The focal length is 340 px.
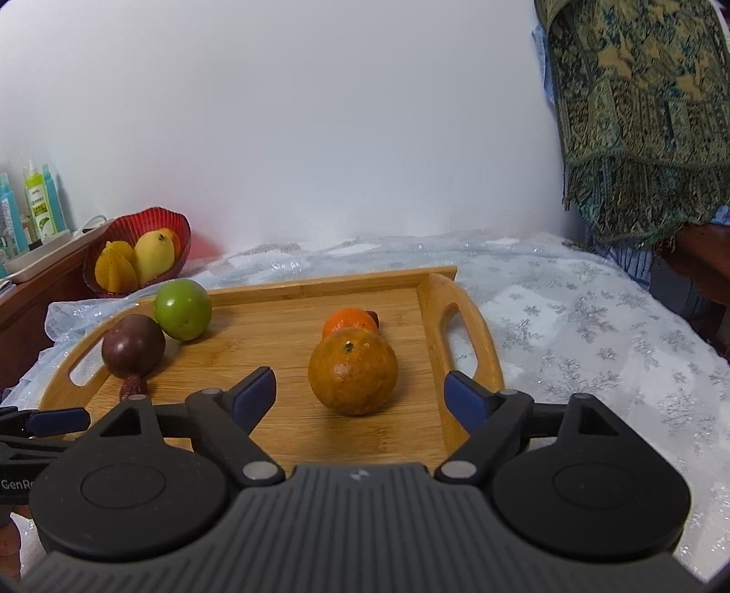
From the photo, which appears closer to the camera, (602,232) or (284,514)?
(284,514)

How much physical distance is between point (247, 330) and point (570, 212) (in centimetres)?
63.4

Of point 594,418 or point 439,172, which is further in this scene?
point 439,172

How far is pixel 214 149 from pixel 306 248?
0.268 metres

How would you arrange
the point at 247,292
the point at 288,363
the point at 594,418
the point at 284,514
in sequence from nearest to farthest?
1. the point at 284,514
2. the point at 594,418
3. the point at 288,363
4. the point at 247,292

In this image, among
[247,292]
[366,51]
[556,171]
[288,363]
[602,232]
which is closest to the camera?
[288,363]

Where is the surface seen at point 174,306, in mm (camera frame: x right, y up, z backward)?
(-169, -14, -273)

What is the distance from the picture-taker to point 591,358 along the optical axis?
0.219 m

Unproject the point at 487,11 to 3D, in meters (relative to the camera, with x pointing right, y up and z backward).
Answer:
(0.228, 0.507, -0.426)

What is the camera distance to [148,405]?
0.076 m

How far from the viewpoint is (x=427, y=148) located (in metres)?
0.560

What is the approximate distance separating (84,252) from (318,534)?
2.242 feet

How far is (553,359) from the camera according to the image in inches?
8.86

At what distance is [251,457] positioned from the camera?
0.202ft

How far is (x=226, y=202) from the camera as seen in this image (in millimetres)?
614

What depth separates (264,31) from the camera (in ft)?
1.515

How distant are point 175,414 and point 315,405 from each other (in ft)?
0.459

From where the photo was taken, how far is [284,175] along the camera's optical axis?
1.937 feet

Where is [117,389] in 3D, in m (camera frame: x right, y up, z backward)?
(-0.221, -0.088, -0.239)

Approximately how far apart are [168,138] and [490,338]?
26.68 inches

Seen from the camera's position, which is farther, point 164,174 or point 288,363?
point 164,174

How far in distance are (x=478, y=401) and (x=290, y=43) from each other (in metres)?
0.627

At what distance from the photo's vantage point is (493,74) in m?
0.486
